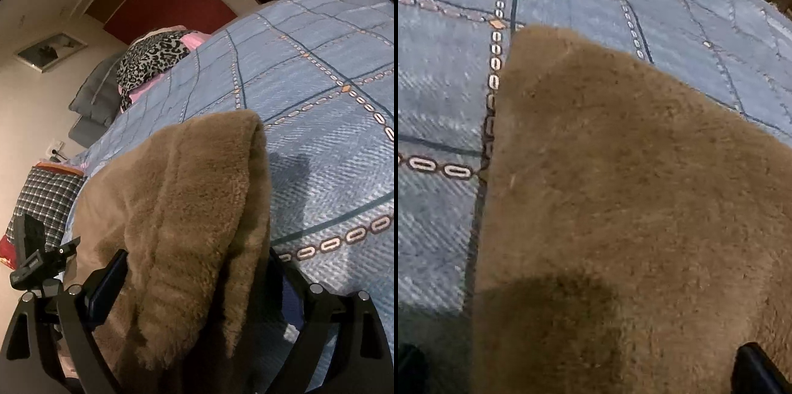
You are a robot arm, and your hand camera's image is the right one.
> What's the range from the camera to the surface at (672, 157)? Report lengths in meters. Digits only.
0.118
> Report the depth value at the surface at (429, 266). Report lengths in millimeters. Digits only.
131
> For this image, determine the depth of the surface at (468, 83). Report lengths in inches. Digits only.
7.6
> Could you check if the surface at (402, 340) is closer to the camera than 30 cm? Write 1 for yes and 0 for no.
1
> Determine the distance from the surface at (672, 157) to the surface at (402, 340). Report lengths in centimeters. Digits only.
10.8
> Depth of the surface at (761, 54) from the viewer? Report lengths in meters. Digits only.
0.573
